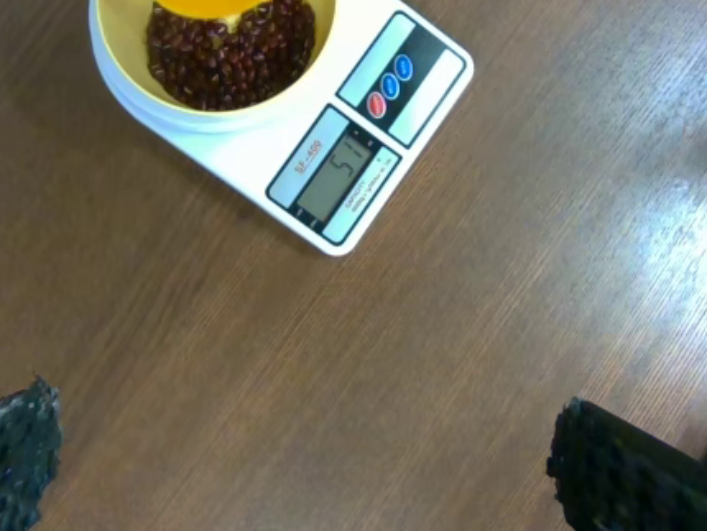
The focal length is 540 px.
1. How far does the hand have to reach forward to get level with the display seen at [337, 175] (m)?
0.232
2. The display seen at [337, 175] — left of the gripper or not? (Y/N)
N.
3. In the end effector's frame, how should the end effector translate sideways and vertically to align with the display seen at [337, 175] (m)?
0.014 to the right, 0.036 down
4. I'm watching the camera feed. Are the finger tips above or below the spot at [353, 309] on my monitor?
Below.
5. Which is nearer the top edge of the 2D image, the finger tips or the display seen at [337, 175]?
The display seen at [337, 175].
